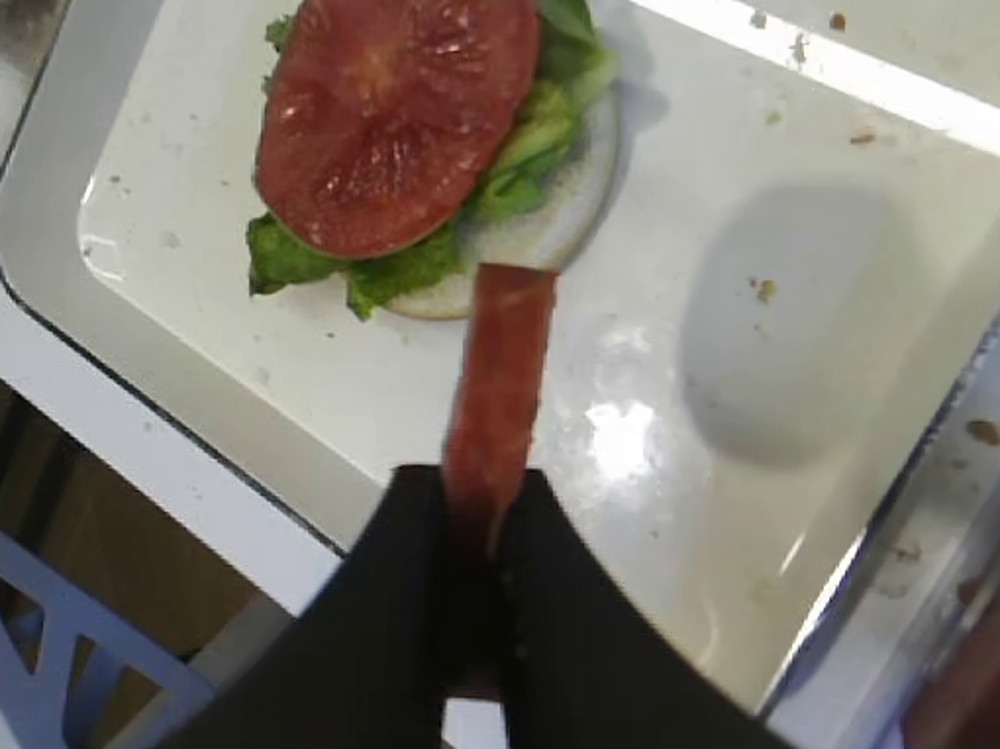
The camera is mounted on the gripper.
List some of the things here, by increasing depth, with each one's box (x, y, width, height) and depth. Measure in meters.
1. reddish-brown meat piece: [443, 265, 114, 286], 0.103 m
2. green lettuce leaf: [471, 80, 109, 140], 0.208 m
3. gray round bread: [386, 88, 234, 232], 0.229 m
4. green lettuce leaf: [345, 224, 118, 96], 0.240 m
5. green lettuce leaf: [265, 14, 29, 39], 0.245 m
6. green lettuce leaf: [247, 214, 100, 82], 0.251 m

